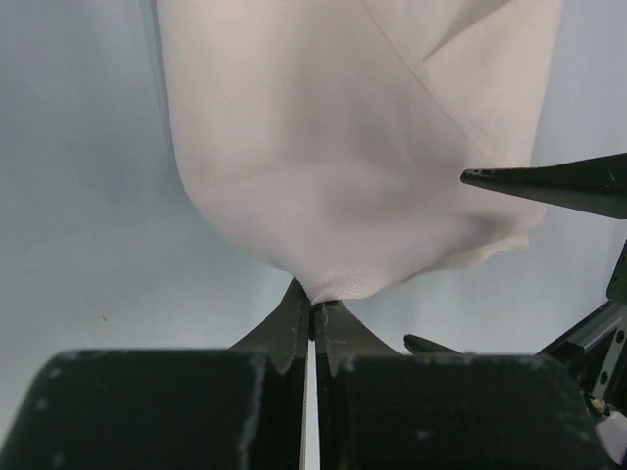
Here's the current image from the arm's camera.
Distance to the napkin located at <344, 147> exceeds distance to the spot at <106, 326> by how much (centimeters)? Leave out the unit. Answer: 3.6
Pick the nearer of the spot at <69, 167> and the spot at <608, 46>. Answer: spot at <69, 167>
camera to the spot at <92, 92> distance pls
I need it in centimeters. Leave out the unit. Answer: 12.7
